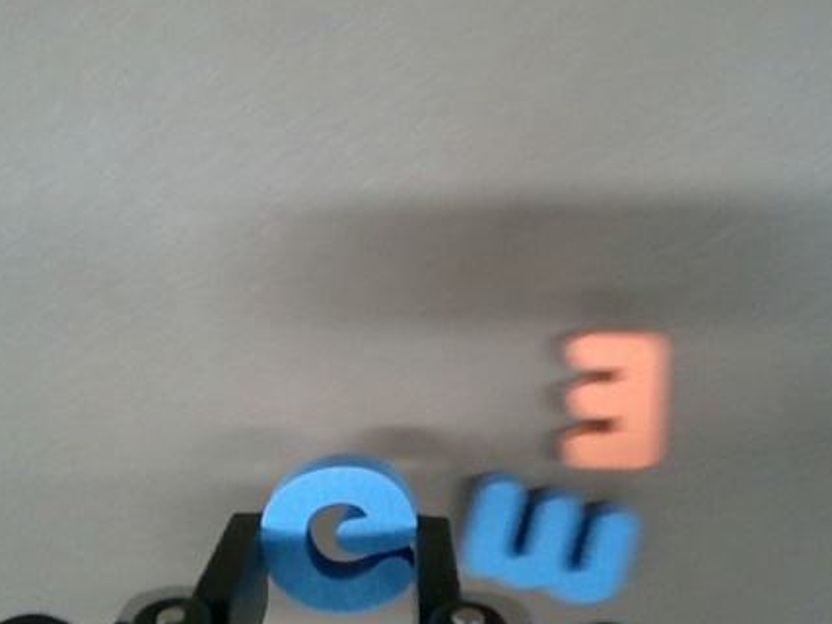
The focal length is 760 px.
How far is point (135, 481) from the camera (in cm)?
19.1
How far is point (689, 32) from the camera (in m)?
0.169
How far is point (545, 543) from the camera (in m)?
0.178
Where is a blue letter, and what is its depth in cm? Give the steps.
Position in the image: (376, 529)
Edges: (261, 533), (415, 533)
Size in pixels = 415 - 261 = 154 px
True size ≈ 3.1 cm
Depth = focal length * true size / size in pixels = 760 * 3.1 / 154 = 15.3 cm
